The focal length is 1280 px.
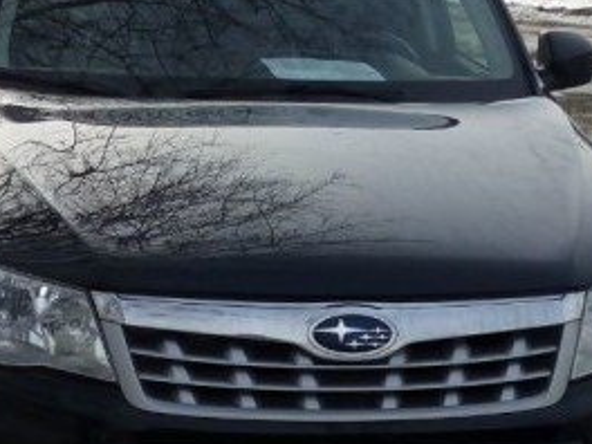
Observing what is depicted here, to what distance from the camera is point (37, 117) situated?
321cm

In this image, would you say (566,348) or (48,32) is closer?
(566,348)

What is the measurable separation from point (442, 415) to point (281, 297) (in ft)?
1.26

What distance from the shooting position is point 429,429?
2441 millimetres

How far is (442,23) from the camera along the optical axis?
4.03 m

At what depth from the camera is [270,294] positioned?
2.44m

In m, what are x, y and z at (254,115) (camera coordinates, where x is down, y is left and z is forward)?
(-0.27, 0.11, 3.28)

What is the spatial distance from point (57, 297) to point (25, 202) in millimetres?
317

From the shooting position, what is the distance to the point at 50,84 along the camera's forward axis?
11.4 ft

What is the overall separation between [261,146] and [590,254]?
0.81 metres

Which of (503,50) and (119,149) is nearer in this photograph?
(119,149)

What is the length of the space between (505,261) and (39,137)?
1.17 m

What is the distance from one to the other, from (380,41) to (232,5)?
1.50ft

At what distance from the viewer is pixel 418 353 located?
2.46 m

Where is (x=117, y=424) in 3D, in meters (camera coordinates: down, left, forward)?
(0.38, 0.33, 2.40)

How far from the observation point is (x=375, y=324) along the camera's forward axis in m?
2.44

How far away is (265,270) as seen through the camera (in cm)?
248

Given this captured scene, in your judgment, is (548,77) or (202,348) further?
(548,77)

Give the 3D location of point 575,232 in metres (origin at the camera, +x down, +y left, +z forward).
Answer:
(0.02, -0.60, 2.76)

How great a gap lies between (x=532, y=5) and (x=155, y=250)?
21139mm

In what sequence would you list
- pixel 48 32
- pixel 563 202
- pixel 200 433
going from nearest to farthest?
pixel 200 433
pixel 563 202
pixel 48 32

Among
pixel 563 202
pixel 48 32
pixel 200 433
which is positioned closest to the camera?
pixel 200 433

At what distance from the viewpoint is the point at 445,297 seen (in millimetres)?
2483
